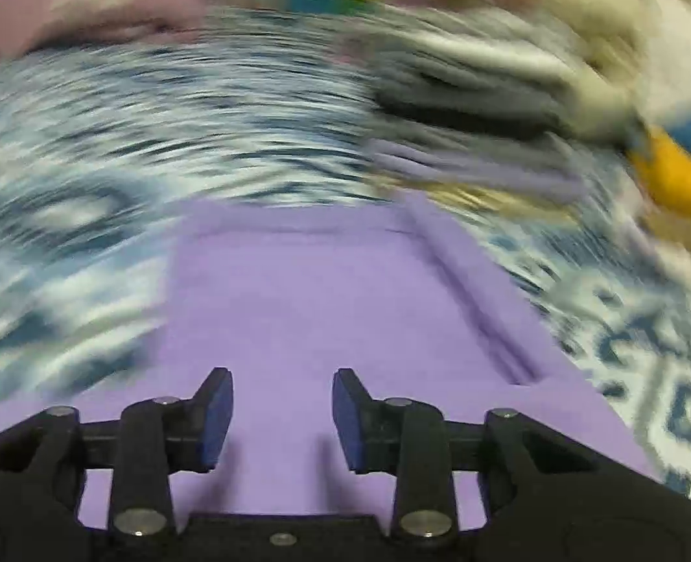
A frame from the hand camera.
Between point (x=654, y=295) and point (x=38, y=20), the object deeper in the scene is point (x=38, y=20).
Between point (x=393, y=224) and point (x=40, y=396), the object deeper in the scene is point (x=393, y=224).
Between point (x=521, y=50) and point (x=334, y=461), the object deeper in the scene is point (x=521, y=50).
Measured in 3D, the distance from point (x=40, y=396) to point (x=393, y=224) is 302 mm.
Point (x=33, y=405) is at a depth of 198 mm.
